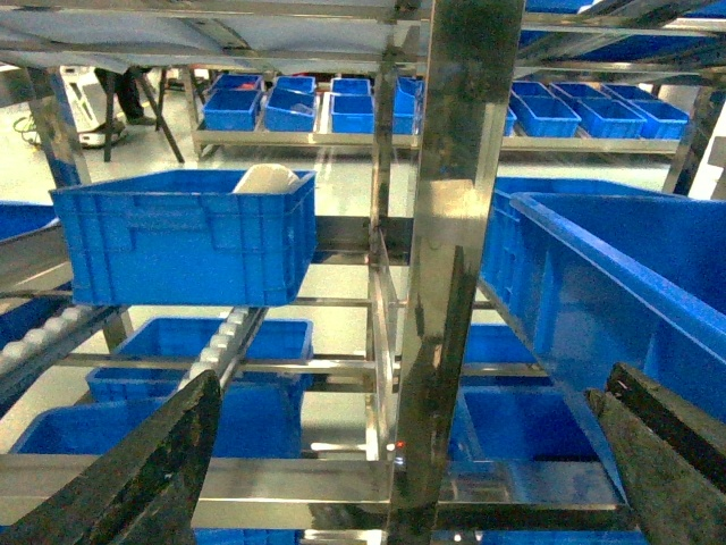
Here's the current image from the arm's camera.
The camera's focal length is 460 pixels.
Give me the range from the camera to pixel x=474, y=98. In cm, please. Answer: 20.3 cm
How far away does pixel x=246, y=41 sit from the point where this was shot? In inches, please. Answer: 22.3 in
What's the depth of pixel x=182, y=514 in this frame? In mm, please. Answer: 84 mm
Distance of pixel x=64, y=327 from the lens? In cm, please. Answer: 60.0 cm
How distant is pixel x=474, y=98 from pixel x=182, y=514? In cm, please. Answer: 19.0 cm
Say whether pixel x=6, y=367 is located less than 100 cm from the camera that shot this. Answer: Yes
